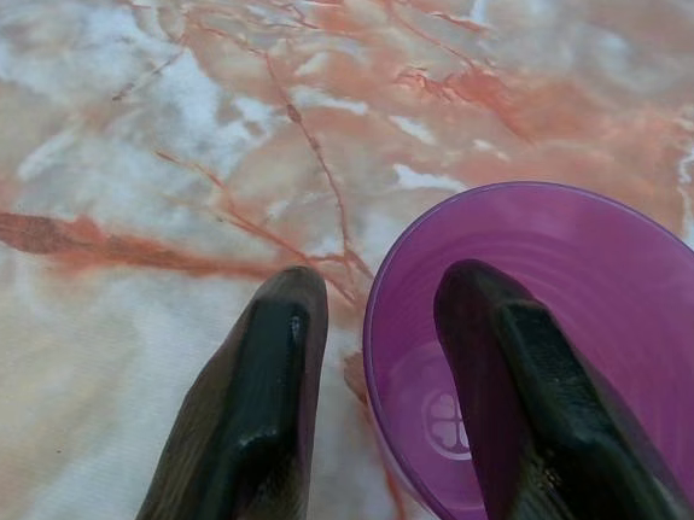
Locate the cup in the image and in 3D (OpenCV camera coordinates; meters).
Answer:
(598, 313), at (0.066, 0.014, 0.126)

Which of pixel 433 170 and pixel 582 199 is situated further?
pixel 433 170

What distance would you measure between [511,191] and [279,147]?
0.412 ft

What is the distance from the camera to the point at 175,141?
21.6 cm

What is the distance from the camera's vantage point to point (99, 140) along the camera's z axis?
0.704 ft

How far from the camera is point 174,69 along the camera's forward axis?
239 mm

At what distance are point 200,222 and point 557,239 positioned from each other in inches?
5.28

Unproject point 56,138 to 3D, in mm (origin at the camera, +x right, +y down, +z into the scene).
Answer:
(-129, -54, 214)

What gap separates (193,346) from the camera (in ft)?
0.560

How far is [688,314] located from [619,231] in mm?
23

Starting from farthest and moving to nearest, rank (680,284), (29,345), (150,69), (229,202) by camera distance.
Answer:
(150,69)
(229,202)
(29,345)
(680,284)

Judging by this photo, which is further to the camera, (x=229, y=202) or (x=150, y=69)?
(x=150, y=69)

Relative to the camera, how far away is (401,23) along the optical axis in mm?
265

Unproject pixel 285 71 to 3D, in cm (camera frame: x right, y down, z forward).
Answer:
(-3.0, -9.4, 24.1)

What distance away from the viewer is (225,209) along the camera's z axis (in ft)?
0.654

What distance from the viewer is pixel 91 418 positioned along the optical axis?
0.158m

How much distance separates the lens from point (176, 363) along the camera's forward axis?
16.8 centimetres

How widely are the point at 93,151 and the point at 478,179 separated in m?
0.169
